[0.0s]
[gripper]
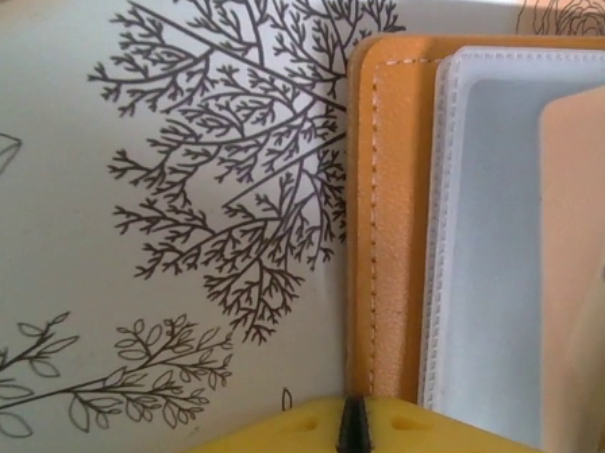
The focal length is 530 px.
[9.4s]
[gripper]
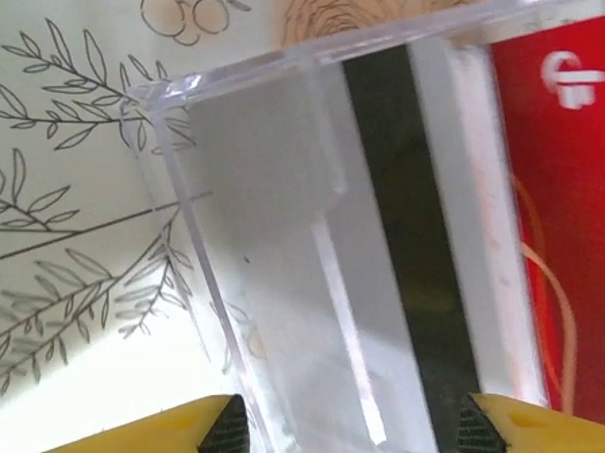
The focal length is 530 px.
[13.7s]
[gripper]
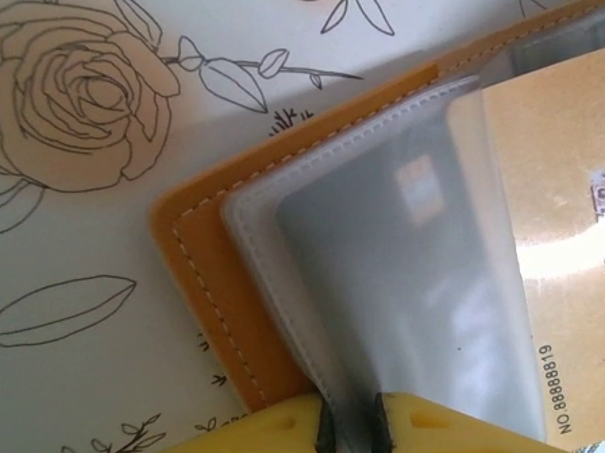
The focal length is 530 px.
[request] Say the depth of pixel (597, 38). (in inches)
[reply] 4 inches
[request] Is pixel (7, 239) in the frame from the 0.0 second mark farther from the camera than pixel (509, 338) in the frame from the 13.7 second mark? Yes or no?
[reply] no
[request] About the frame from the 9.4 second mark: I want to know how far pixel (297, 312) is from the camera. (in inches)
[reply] 4 inches
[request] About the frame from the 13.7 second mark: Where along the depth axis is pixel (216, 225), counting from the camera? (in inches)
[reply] 3 inches
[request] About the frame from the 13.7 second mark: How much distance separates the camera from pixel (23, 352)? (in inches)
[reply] 3 inches
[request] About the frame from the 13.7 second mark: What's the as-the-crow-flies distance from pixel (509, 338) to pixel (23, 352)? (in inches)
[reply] 3 inches
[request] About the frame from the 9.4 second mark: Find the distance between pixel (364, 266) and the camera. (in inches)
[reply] 4 inches
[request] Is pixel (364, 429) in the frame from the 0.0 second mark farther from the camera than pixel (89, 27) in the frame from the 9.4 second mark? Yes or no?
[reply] no
